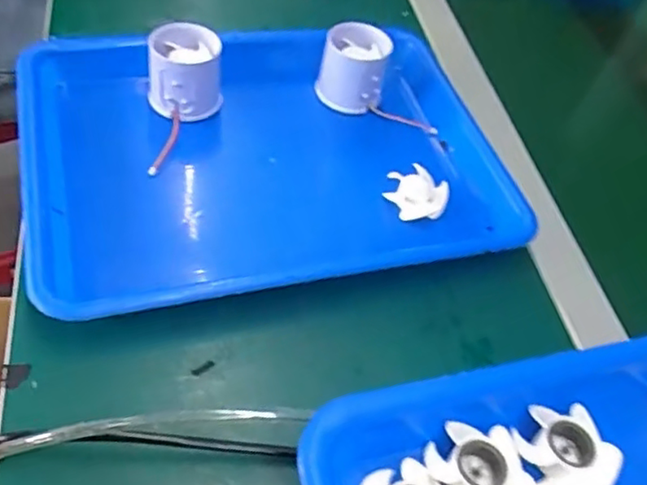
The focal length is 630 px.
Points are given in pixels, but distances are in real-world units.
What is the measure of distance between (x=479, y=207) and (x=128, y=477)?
30.5 centimetres

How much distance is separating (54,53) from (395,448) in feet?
1.273

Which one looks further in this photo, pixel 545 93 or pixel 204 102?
pixel 545 93

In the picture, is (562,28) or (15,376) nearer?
(15,376)

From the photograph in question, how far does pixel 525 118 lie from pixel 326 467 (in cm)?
96.6

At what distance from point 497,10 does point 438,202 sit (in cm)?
61.0

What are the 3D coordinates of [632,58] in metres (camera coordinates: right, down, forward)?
(0.495, -0.294, 1.009)

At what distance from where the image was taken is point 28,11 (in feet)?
2.589

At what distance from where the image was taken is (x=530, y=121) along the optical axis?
1.111 metres

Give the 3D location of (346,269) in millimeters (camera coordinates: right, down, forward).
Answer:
(14, 17, 394)

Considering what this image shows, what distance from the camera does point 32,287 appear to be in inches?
13.72

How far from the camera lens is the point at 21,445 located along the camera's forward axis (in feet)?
0.997

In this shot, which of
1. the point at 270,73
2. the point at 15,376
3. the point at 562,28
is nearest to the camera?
the point at 15,376

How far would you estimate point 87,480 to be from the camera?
320mm

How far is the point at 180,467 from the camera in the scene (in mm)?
331

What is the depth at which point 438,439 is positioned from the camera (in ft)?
0.936

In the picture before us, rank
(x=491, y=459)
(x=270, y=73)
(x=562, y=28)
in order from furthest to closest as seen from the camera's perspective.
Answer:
(x=562, y=28) > (x=270, y=73) > (x=491, y=459)

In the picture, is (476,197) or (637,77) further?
(637,77)

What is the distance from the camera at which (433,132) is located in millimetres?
524

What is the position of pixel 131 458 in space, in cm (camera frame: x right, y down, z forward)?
(-10.1, 11.4, 33.1)

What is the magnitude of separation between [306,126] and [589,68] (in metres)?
0.711

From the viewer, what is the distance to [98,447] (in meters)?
0.330

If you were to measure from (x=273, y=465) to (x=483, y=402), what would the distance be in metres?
0.121
